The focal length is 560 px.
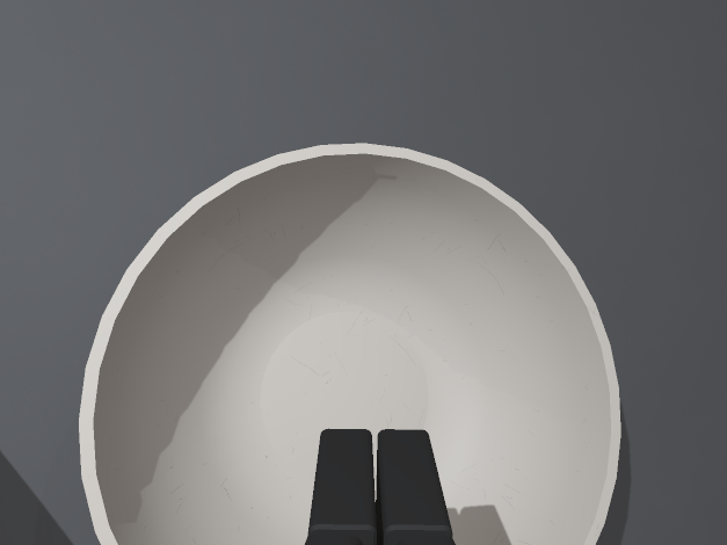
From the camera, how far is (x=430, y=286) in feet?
0.607

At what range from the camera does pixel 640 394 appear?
0.206m

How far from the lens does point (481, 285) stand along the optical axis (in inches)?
7.04

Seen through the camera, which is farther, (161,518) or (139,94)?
(139,94)

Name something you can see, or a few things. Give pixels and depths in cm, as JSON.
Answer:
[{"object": "bowl", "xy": [348, 341], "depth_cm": 18.3}]

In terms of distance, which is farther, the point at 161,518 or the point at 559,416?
the point at 559,416

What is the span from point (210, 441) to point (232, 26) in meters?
0.141

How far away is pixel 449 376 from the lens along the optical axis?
0.614ft

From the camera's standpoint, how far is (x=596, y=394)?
0.157 metres

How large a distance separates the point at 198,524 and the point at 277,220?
0.280ft

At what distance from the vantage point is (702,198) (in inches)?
8.98

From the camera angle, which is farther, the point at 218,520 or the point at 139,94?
the point at 139,94

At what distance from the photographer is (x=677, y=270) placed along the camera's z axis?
0.720ft

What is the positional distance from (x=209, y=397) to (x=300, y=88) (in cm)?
11.0

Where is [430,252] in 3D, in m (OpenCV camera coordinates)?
(0.022, -0.007, 0.179)

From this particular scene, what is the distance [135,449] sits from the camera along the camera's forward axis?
140 mm

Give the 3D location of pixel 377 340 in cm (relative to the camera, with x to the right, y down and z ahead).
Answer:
(0.5, 2.2, 18.5)

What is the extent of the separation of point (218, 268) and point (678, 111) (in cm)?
19.9
